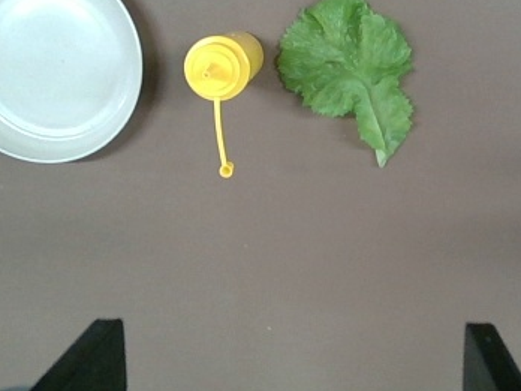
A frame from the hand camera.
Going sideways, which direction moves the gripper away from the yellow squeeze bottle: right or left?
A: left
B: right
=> B
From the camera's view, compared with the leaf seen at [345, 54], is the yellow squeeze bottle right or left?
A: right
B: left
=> B
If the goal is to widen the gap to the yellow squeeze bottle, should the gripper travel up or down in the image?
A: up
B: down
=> B
